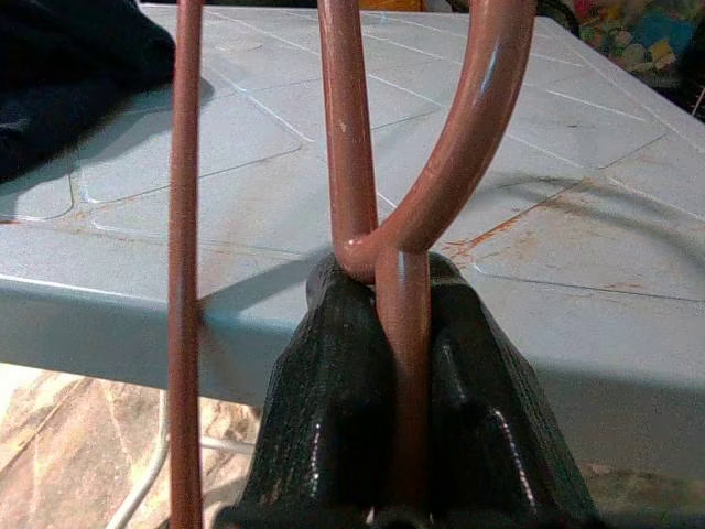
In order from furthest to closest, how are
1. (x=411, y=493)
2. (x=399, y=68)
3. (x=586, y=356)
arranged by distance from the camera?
(x=399, y=68), (x=586, y=356), (x=411, y=493)

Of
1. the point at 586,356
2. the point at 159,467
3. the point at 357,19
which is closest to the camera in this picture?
the point at 357,19

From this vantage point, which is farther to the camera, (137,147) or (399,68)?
(399,68)

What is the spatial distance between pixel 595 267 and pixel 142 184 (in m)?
0.184

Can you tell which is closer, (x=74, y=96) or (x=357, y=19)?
(x=357, y=19)

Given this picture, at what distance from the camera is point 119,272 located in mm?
139

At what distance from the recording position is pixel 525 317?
0.448ft

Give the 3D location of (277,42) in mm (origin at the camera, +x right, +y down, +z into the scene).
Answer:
(-83, -235, 486)

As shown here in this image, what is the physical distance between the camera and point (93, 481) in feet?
2.686

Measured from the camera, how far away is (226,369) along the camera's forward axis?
5.15 inches

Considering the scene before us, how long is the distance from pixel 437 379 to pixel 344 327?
14mm

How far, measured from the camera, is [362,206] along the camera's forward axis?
0.078 m

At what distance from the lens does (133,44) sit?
0.274 metres

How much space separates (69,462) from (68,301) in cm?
92.2

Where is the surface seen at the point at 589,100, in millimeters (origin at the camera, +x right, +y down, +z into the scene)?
(194, -130, 367)

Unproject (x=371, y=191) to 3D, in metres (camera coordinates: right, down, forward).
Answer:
(0.003, -0.012, 0.080)

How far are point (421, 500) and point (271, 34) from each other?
0.553m

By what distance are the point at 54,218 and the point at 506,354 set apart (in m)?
0.172

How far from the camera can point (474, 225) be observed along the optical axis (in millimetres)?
183

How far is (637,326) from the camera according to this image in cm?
13.6

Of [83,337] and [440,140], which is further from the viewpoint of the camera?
[83,337]

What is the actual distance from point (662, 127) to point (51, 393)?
1145 mm

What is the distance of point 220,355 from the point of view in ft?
0.423
